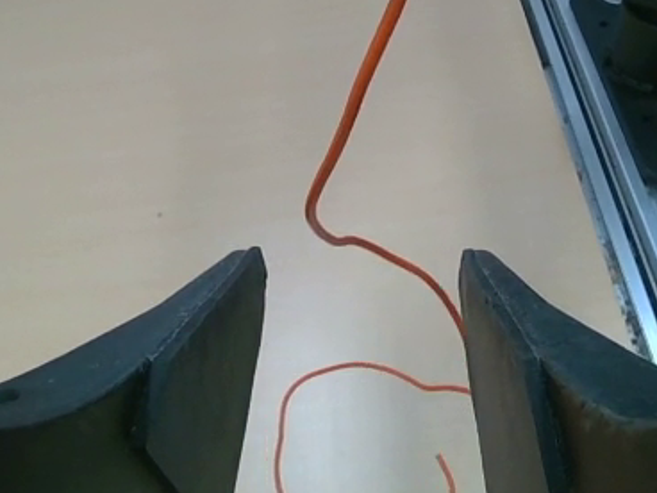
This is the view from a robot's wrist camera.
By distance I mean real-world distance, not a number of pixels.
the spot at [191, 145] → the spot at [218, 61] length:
8.8 centimeters.
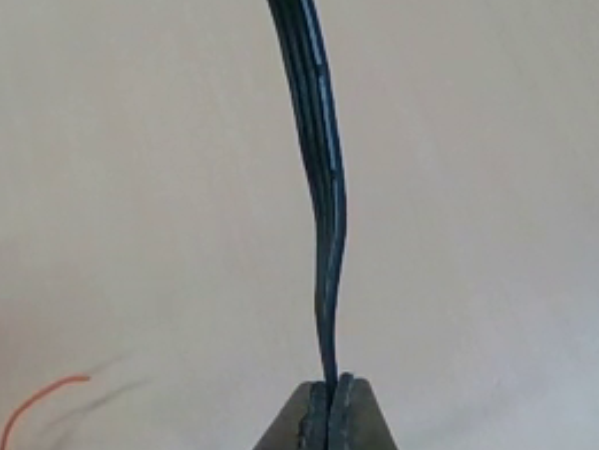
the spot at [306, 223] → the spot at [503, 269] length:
7.5 centimeters.
